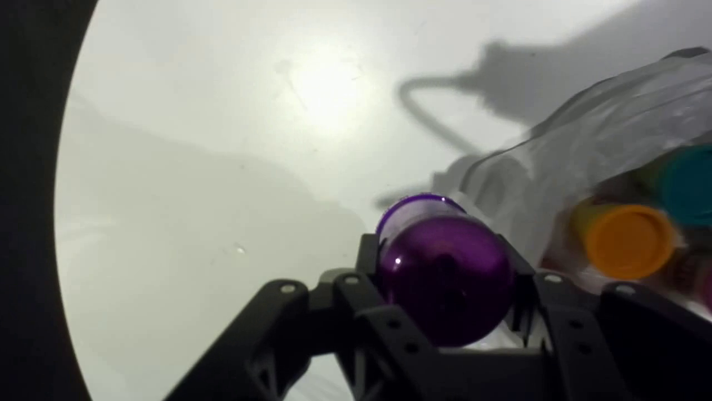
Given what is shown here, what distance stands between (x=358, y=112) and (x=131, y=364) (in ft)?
1.190

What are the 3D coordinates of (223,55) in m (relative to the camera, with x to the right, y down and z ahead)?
(-0.107, -0.118, 0.327)

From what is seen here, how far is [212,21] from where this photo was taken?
32.0cm

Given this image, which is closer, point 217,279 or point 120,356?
point 217,279

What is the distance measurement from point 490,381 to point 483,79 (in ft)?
0.852

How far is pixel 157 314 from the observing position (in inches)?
16.25

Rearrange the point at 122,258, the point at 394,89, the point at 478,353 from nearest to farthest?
the point at 478,353 → the point at 394,89 → the point at 122,258

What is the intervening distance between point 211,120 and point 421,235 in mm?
266

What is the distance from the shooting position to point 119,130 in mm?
360

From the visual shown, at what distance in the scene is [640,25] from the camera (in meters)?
0.277

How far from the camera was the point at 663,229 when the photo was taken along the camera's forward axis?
26.3 centimetres

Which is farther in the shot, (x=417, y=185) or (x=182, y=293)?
(x=182, y=293)

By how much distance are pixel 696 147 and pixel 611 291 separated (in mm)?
208

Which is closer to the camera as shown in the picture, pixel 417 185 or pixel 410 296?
pixel 410 296

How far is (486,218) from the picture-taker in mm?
332

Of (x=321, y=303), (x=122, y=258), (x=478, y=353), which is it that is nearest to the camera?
(x=478, y=353)

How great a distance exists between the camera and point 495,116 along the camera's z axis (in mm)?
309

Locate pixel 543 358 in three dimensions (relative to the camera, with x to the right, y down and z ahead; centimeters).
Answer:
(4.3, 3.6, 9.5)

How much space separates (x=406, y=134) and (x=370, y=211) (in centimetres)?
7.1

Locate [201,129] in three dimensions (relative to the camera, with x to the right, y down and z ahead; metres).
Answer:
(-0.133, -0.063, 0.348)

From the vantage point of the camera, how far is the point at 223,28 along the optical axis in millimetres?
320

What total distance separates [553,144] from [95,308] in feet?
1.516

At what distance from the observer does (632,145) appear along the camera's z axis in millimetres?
295
